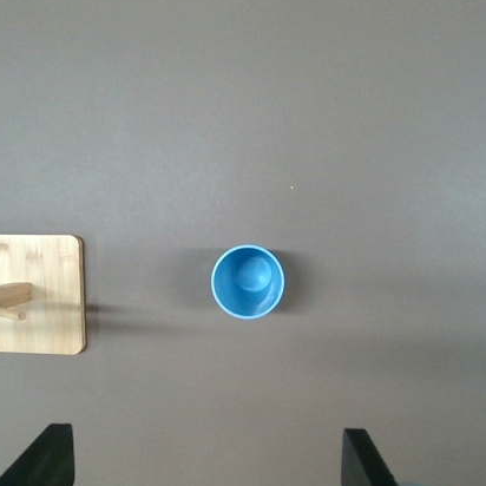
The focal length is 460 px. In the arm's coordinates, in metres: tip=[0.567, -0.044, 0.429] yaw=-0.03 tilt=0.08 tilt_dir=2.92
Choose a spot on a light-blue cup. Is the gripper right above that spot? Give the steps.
Light-blue cup: pixel (248, 282)
Where the gripper would land: (255, 310)
Error right in the image ≈ -0.012 m
Error up in the image ≈ 0.030 m
Image right, in the arm's axes = (cos(yaw), sin(yaw)) = (cos(-0.03), sin(-0.03)) = (1.000, -0.030)
Image up, in the arm's axes = (-sin(yaw), cos(yaw)) = (0.030, 1.000)
Move = error right * image right + error up * image up = -0.012 * (1.000, -0.030) + 0.030 * (0.030, 1.000) = (-0.011, 0.030) m
New position = tip + move = (0.567, -0.044) + (-0.011, 0.030) = (0.556, -0.014) m
Distance to move = sqrt((-0.011)^2 + 0.030^2) = 0.032 m
Lined up (within 0.02 m)? 0.032 >= 0.02, so no
